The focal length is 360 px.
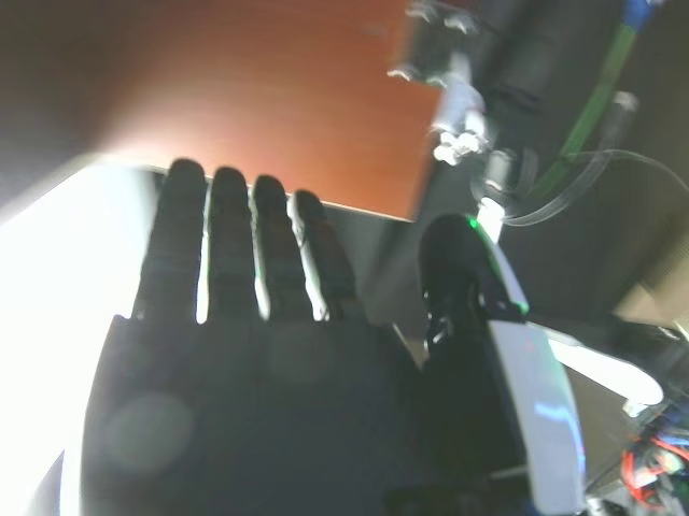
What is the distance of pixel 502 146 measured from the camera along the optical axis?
0.42 m

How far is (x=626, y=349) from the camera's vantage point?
41.1cm

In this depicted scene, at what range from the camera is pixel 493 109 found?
40.4 centimetres

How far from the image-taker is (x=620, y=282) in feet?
3.44

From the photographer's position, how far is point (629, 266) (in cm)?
102.2

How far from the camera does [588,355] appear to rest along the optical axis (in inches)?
17.08

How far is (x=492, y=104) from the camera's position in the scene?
0.40 meters

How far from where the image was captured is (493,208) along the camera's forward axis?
49.0cm
